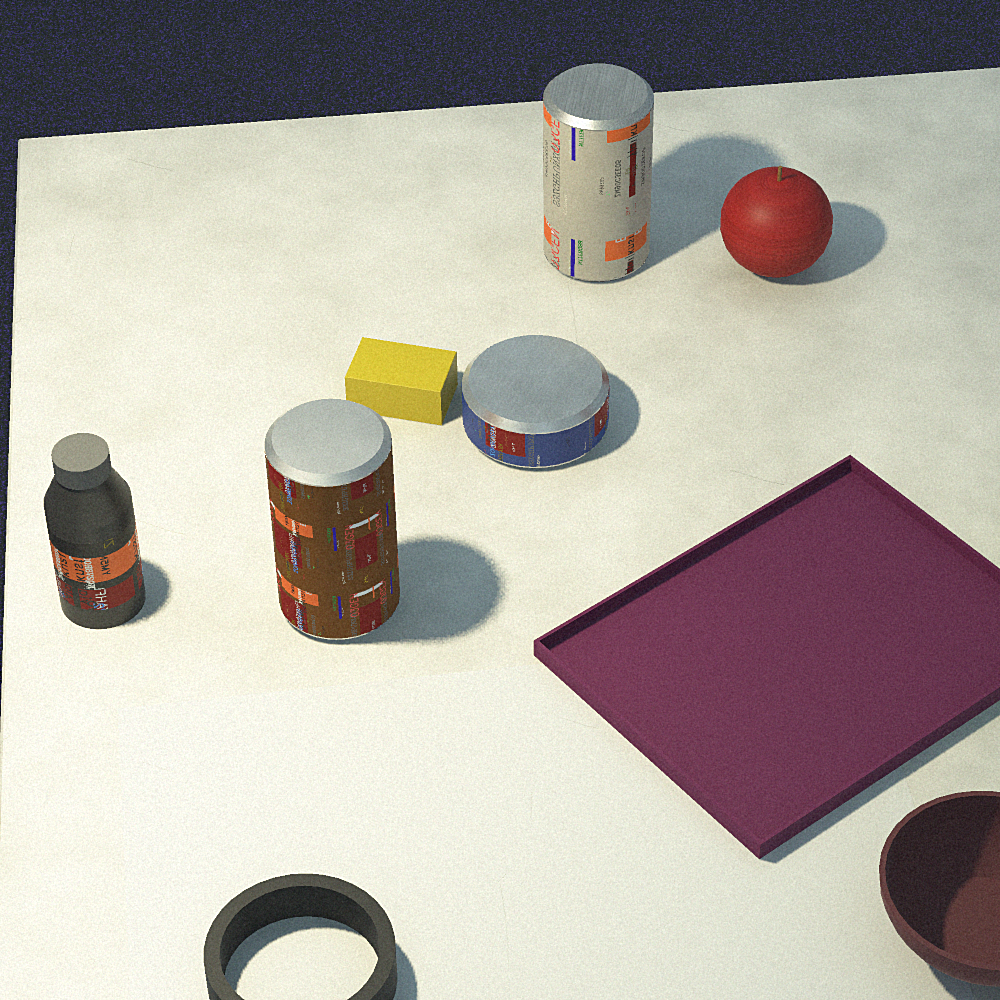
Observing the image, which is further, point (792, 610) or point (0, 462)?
point (0, 462)

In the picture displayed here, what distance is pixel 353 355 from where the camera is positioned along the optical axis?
168.0 cm

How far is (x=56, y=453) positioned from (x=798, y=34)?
7.299ft

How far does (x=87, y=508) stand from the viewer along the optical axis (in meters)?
1.462

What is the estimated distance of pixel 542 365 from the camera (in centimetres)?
161.8

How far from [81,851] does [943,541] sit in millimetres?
503

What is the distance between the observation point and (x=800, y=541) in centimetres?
155.6

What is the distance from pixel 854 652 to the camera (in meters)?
1.494

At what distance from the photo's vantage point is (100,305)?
1.717 m

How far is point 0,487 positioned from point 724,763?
5.377ft

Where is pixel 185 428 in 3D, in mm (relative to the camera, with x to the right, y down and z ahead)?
(-183, -42, 1635)

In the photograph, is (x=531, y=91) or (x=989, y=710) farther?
(x=531, y=91)

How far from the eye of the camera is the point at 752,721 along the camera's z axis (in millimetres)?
1459

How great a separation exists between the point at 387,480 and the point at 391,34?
7.101ft

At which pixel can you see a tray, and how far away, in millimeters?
[793, 653], 1494 millimeters

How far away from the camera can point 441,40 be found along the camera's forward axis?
138.78 inches

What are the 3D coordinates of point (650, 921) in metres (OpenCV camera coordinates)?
(0.074, 0.206, 1.370)
